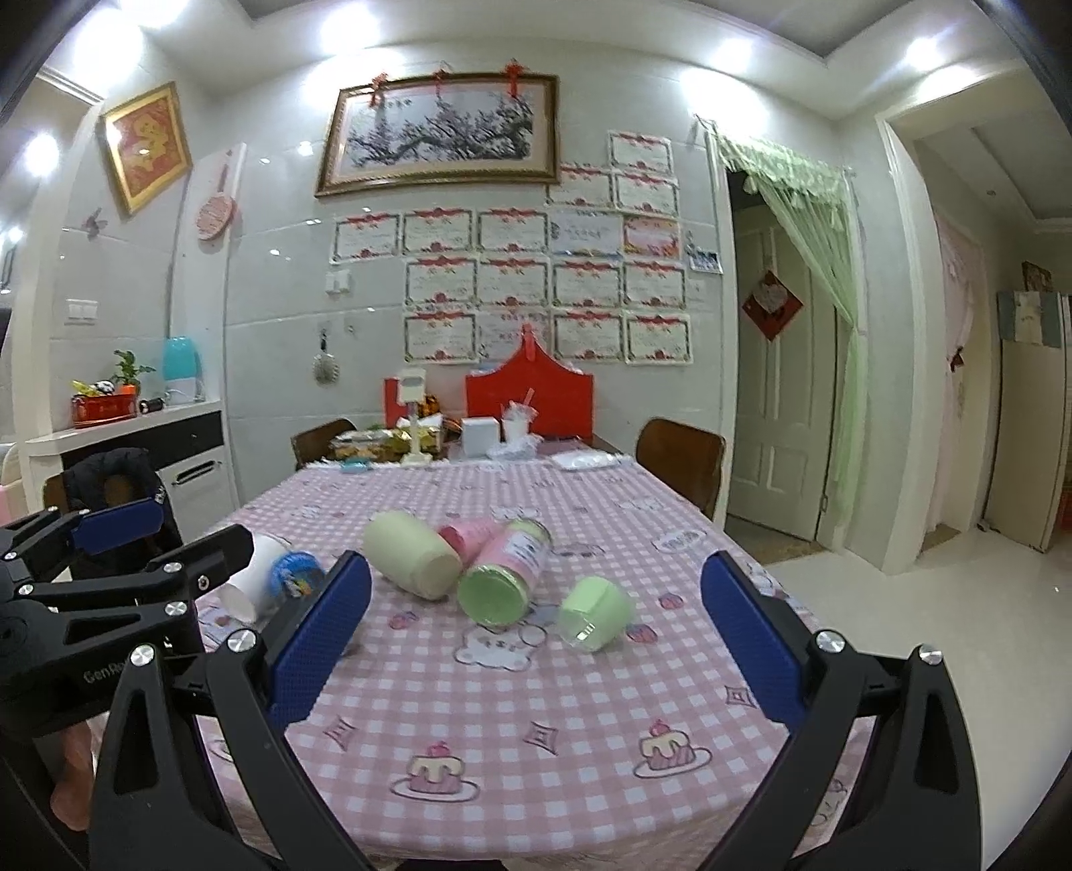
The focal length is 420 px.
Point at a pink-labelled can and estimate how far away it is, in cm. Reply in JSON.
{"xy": [500, 581], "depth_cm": 35.0}
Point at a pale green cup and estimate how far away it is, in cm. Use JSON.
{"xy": [597, 612], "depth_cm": 31.0}
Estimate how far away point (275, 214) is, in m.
1.268
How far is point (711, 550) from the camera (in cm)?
50.3
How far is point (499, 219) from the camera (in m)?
1.372
